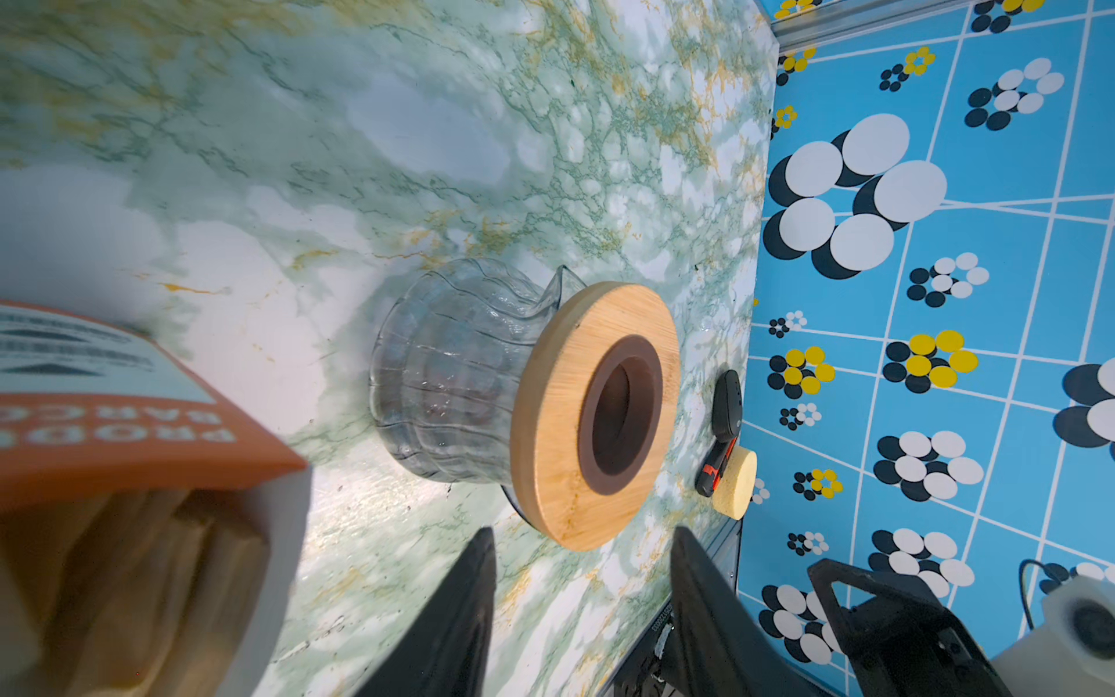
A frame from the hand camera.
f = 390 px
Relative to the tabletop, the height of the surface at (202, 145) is 0.000 m.
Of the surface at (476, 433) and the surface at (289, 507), the surface at (476, 433) is lower.
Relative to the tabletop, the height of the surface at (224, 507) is 0.096 m.
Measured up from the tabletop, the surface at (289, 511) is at 0.107 m.
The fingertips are 0.136 m off the tabletop.
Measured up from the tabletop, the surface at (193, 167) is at 0.000 m.
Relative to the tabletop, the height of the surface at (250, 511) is 0.100 m.
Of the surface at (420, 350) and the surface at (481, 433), the surface at (481, 433) is higher.
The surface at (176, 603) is 0.094 m above the tabletop.
